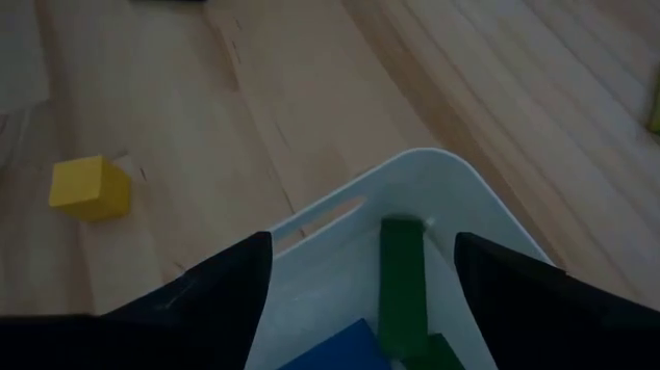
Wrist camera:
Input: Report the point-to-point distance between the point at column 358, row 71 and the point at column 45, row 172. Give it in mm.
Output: 242 millimetres
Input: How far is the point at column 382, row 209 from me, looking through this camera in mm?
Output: 190 millimetres
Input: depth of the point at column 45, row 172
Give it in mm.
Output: 242 millimetres
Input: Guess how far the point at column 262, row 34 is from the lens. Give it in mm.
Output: 286 millimetres
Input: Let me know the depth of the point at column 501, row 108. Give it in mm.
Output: 250 millimetres
